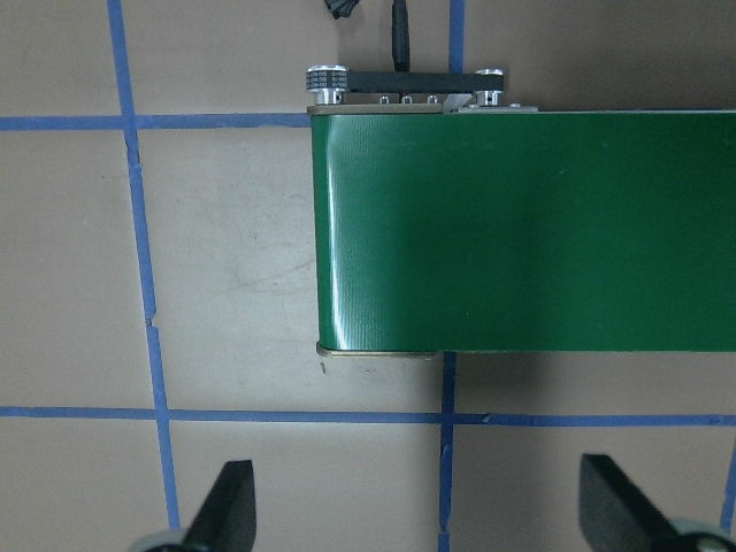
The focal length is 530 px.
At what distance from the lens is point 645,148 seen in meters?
0.316

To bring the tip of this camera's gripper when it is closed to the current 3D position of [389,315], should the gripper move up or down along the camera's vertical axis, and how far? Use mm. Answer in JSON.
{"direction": "up", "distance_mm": 33}

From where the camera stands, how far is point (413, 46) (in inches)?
14.58

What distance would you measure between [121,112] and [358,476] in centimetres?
34.6

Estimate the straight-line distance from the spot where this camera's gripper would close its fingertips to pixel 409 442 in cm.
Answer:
30.0

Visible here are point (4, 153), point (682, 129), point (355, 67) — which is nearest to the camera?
point (682, 129)

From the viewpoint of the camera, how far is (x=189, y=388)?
0.445m

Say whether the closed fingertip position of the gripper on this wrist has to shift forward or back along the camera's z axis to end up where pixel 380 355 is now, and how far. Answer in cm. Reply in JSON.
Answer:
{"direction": "forward", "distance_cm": 19.2}

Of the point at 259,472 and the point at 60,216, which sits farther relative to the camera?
the point at 259,472

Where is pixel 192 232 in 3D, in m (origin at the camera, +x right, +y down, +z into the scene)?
(-0.138, -0.035, 0.412)

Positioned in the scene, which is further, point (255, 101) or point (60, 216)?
point (60, 216)

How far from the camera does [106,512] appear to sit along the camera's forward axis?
0.479m

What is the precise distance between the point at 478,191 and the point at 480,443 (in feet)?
0.746

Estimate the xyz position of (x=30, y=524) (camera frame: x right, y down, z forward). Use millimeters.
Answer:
(-312, 226, 486)

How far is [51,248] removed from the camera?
16.52 inches

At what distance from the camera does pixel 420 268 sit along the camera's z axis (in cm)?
33.7

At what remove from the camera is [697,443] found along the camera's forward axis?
43.7 cm

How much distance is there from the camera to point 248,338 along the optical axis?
0.432 metres

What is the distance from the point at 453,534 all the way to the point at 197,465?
23.2 centimetres

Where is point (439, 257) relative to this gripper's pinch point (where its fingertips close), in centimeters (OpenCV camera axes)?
(3.1, -7.1, 17.5)

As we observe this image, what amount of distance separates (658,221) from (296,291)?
25.7 cm

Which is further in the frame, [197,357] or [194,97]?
[197,357]

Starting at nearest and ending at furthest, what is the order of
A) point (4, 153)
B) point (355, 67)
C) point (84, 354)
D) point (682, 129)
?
point (682, 129)
point (355, 67)
point (4, 153)
point (84, 354)

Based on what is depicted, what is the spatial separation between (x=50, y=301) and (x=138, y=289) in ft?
0.247

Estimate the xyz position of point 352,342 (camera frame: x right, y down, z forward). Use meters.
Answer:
(-0.012, 0.042, 0.348)

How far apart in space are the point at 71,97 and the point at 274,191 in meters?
0.162

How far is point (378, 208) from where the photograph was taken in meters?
0.330
